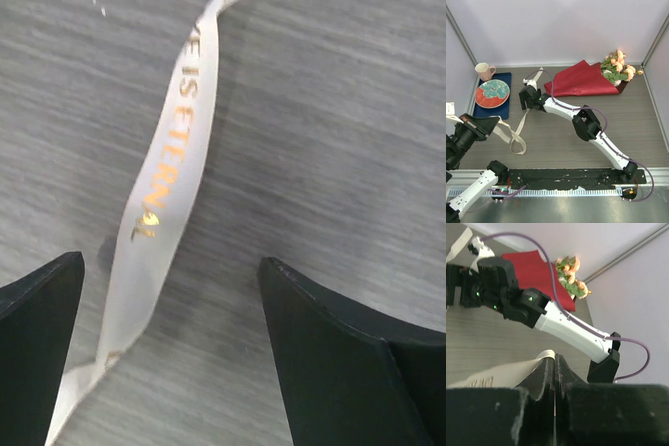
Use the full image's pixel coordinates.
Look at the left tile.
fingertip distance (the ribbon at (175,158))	4.4 centimeters
